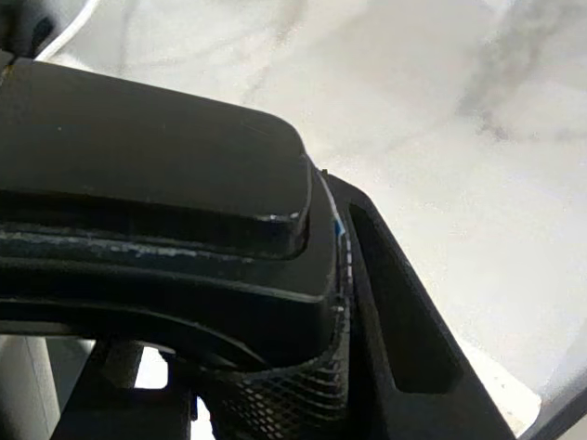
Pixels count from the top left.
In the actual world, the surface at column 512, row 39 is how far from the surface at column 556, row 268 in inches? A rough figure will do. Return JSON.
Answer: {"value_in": 5}
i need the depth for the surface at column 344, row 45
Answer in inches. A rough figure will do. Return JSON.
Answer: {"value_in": 15}
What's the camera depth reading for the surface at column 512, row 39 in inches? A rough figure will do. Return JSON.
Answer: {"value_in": 13}
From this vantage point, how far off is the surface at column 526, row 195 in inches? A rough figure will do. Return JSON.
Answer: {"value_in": 14}
